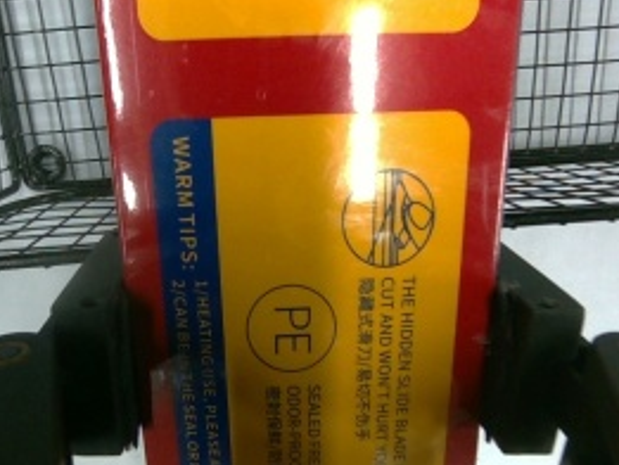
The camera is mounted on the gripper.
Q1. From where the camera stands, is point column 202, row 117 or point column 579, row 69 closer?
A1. point column 202, row 117

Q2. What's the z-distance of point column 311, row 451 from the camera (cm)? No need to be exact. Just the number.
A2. 9

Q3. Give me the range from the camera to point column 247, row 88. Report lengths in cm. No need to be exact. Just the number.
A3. 7

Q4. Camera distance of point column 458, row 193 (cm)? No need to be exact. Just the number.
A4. 8

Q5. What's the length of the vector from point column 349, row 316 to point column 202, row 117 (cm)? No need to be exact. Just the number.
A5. 4

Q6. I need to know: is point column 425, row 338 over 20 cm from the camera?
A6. no

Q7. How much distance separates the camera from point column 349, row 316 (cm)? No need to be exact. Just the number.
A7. 8

